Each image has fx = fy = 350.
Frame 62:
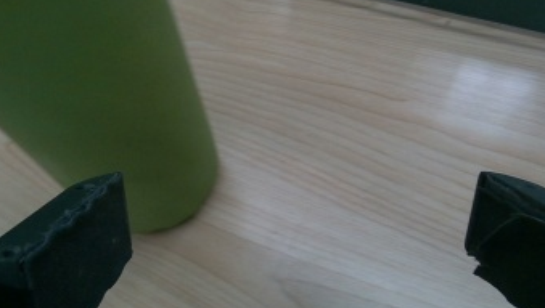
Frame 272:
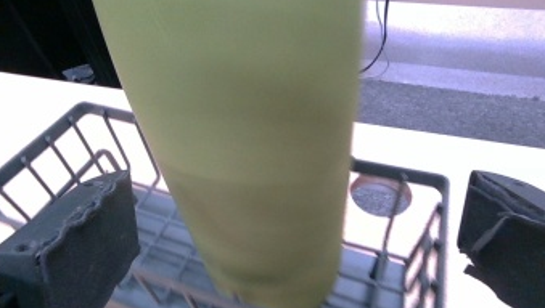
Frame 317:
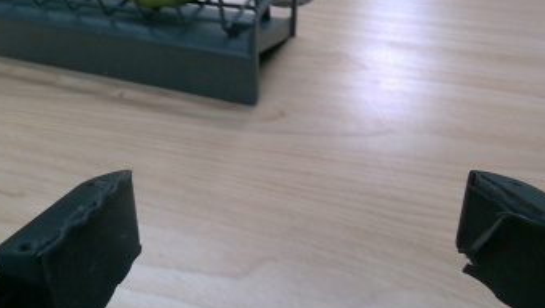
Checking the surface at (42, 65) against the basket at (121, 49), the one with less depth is the basket at (121, 49).
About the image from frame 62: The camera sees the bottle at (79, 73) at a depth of 95 mm.
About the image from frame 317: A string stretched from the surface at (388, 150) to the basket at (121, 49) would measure 181 mm.
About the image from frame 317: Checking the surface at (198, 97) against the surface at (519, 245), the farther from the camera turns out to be the surface at (198, 97).
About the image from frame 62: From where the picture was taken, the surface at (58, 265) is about 60 mm away.
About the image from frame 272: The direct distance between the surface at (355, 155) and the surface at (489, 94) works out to 1431 mm.
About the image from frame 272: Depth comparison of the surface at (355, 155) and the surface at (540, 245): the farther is the surface at (355, 155).
